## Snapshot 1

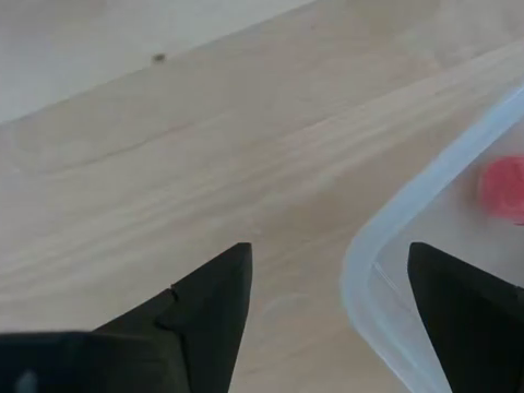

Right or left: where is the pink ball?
right

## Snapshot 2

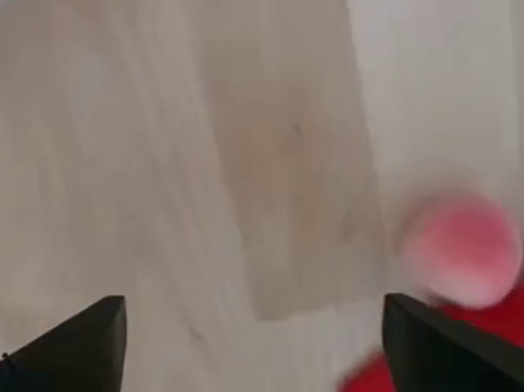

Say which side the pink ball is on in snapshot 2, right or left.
right

